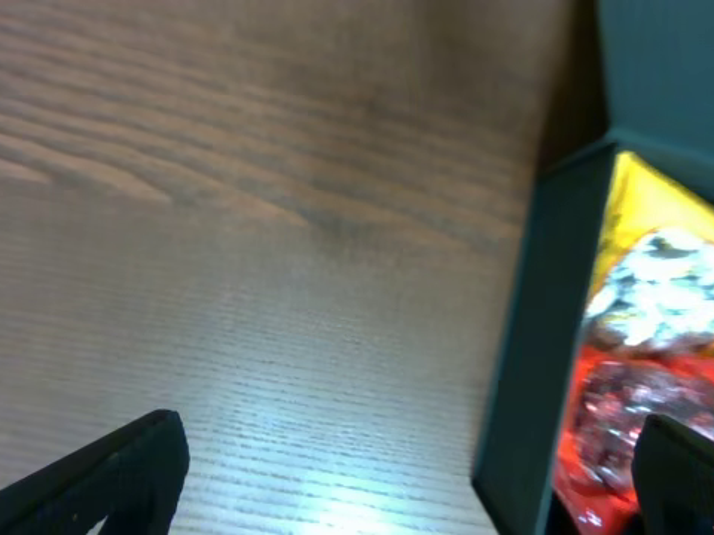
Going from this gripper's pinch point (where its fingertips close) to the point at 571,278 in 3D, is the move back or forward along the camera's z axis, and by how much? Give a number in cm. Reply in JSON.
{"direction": "forward", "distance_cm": 11.0}

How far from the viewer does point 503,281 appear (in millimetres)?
267

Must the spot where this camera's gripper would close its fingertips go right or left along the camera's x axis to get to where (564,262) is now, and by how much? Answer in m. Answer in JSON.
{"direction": "right", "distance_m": 0.087}

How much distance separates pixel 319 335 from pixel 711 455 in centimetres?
21.1

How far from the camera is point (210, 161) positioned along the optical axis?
0.870ft

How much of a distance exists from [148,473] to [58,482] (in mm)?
19

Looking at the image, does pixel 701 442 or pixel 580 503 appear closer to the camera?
pixel 701 442

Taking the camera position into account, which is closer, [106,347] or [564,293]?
[564,293]

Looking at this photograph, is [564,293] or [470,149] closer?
[564,293]

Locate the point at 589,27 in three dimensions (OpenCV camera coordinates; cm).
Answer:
(13.6, -14.1, 26.9)

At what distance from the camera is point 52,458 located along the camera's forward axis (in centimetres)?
26.4

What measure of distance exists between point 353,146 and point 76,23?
0.15 meters

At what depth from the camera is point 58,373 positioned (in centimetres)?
26.4

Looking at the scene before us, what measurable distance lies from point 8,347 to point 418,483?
22.6 cm

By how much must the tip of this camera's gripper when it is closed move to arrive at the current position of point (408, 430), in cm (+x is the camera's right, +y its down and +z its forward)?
(2.0, 5.7, 17.2)

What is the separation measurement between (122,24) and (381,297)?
198mm

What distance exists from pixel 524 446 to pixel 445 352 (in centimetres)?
6.9

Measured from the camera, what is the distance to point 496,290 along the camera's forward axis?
0.27 metres

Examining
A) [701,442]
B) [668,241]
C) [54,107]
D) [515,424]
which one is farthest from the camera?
[54,107]

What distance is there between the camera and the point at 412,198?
0.875ft

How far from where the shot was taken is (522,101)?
0.27 meters

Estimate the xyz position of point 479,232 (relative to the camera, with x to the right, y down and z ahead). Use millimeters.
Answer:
(70, -20, 267)

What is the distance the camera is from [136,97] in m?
0.27

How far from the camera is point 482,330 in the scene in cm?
26.7

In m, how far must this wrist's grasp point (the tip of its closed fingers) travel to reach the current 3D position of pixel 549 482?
0.13

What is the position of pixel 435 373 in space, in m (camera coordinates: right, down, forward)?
(0.044, 0.059, 0.267)

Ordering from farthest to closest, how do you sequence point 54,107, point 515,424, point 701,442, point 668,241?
point 54,107
point 515,424
point 668,241
point 701,442
